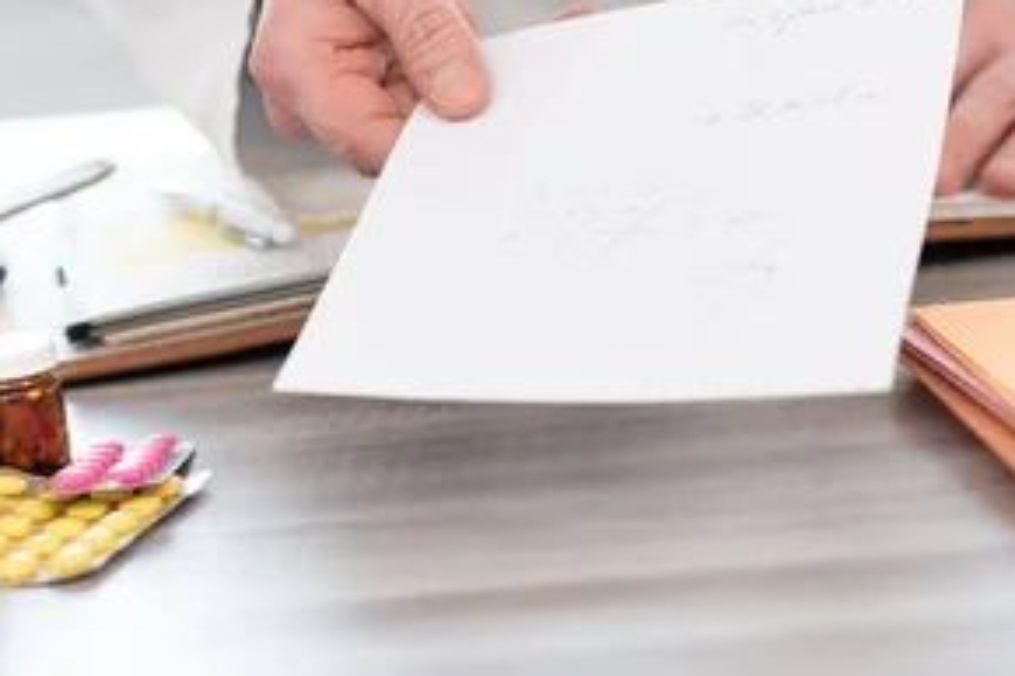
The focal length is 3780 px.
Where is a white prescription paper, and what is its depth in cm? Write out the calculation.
Position in the image: (663, 208)
Opposite edges: (278, 376), (950, 89)
Size in the image = sqrt((950 - 278)^2 + (376 - 89)^2) = 731 px
Real size ≈ 24.2 cm
Depth = focal length * real size / size in the image = 3780 * 24.2 / 731 = 125.1 cm
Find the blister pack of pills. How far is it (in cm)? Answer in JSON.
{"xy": [29, 534], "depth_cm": 119.1}
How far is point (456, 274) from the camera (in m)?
1.242
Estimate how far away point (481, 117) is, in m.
1.346
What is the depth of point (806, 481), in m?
1.209
